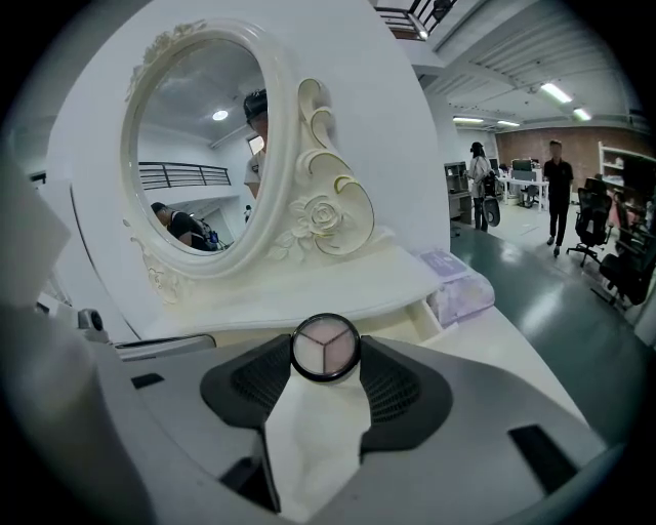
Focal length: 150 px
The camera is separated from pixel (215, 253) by 305 mm.
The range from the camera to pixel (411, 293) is 170 mm.
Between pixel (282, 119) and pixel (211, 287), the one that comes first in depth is pixel (282, 119).
